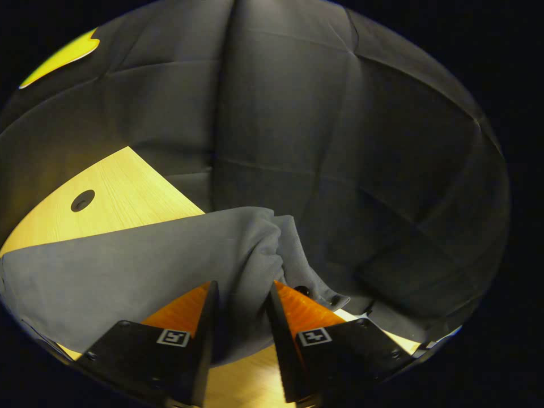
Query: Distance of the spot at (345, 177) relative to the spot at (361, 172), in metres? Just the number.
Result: 0.041
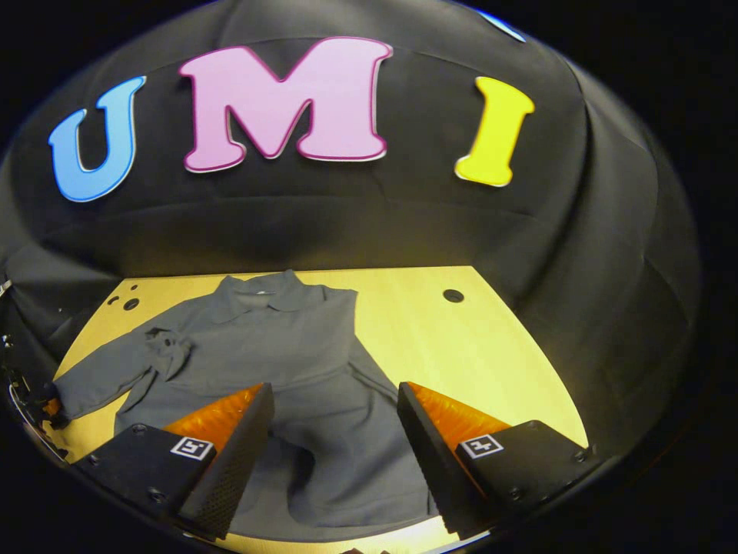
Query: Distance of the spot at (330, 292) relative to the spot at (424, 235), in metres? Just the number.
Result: 0.271
